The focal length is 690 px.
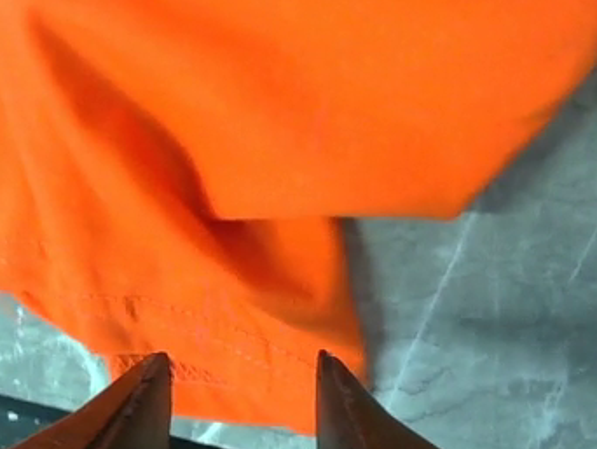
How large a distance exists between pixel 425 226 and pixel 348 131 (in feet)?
0.100

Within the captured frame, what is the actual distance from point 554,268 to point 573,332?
0.052 ft

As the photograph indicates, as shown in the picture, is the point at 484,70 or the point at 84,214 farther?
the point at 84,214

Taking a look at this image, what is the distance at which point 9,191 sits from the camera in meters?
0.207

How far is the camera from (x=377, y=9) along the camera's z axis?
13.9 cm

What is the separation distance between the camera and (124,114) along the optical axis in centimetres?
16.5

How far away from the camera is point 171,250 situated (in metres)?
0.169

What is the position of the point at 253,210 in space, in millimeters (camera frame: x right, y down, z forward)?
(-10, -3, 160)

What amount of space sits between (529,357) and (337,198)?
0.193 feet

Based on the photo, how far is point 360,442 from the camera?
0.093 metres

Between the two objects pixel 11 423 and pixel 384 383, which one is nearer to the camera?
pixel 384 383

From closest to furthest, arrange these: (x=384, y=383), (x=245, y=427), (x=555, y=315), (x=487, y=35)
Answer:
(x=487, y=35) < (x=555, y=315) < (x=384, y=383) < (x=245, y=427)

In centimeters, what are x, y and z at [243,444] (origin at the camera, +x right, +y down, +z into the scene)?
(-1.7, 6.9, 21.1)

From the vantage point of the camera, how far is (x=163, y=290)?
0.617 ft

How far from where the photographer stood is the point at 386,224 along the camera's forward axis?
0.538 feet

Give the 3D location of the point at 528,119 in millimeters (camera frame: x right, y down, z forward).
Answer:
(42, -19, 129)

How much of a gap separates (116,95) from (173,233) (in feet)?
0.116

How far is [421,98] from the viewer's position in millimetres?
139

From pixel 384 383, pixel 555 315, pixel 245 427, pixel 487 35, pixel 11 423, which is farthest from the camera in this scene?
pixel 11 423

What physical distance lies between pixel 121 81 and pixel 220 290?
0.056m

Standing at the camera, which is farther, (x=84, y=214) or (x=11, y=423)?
(x=11, y=423)

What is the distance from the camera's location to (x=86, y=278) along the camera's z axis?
0.192 meters

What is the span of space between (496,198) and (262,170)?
0.051 m
